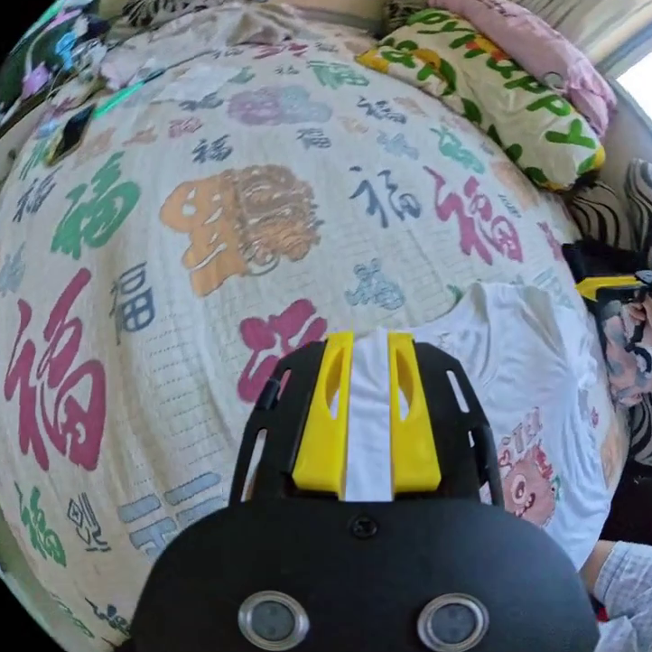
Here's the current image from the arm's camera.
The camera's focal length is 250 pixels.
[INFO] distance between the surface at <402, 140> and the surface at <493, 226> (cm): 21.7
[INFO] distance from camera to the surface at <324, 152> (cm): 30.6
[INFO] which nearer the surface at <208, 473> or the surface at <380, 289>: surface at <208, 473>
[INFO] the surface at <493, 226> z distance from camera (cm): 33.9
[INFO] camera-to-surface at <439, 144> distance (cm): 38.0
